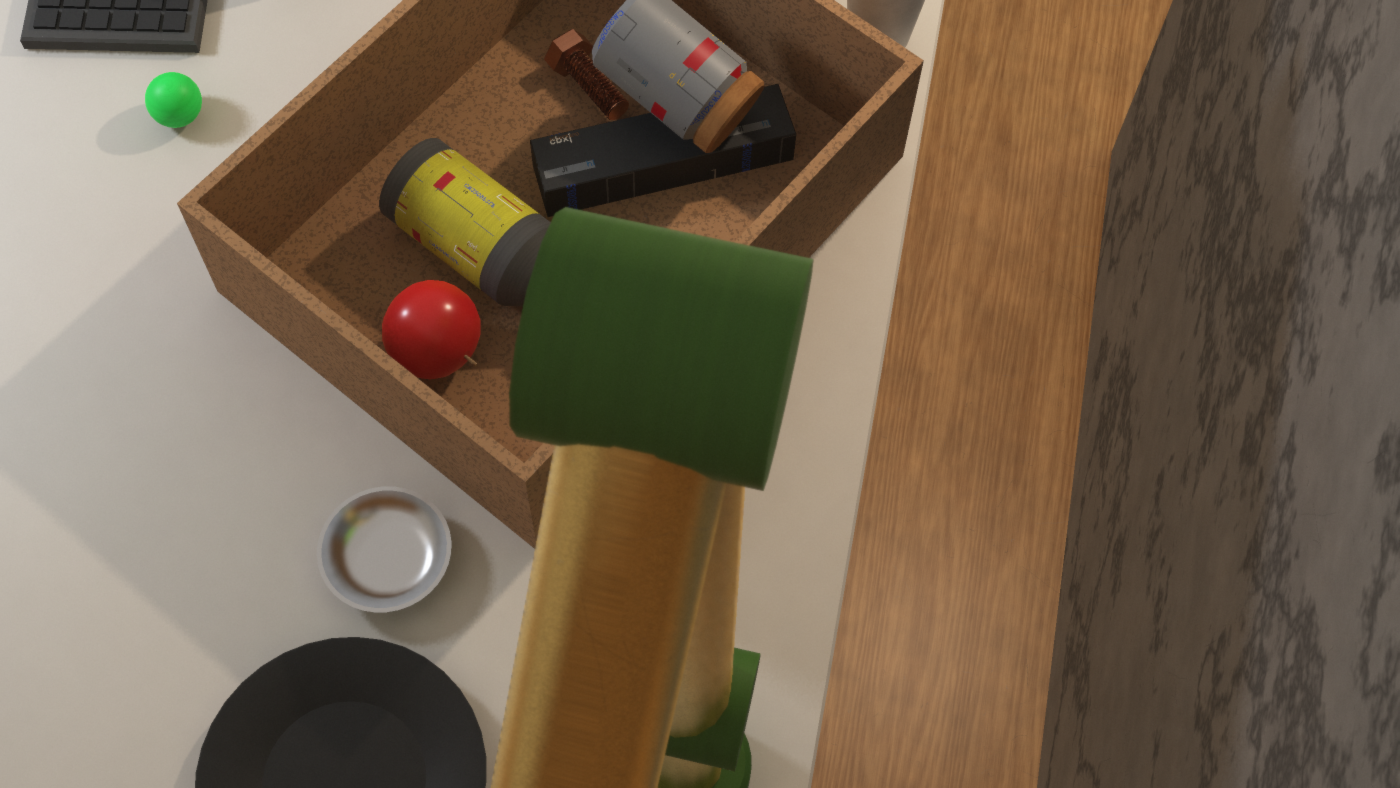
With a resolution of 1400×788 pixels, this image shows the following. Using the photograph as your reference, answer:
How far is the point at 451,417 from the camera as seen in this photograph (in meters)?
1.131

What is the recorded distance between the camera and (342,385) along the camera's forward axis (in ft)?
4.108

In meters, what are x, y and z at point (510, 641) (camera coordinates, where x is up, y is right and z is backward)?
(-0.159, -0.122, -1.196)

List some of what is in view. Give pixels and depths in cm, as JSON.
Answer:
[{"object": "box", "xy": [654, 156], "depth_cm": 130.8}, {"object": "ball", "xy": [173, 99], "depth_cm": 132.4}]

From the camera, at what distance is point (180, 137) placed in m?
1.353

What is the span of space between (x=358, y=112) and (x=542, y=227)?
158mm

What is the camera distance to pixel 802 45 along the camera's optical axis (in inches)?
52.01

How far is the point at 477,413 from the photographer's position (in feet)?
4.136

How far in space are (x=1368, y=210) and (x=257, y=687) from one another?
0.764 meters

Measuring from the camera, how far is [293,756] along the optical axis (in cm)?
115.8

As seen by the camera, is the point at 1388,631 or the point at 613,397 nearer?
the point at 613,397

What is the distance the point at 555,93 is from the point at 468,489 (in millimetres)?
323

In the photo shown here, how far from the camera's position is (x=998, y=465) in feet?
7.460

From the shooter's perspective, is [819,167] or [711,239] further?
[819,167]

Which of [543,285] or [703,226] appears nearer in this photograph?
[543,285]

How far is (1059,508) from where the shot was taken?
2.251 m

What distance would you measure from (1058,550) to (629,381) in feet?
5.942

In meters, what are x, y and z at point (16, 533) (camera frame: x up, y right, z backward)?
(-0.092, -0.450, -1.222)
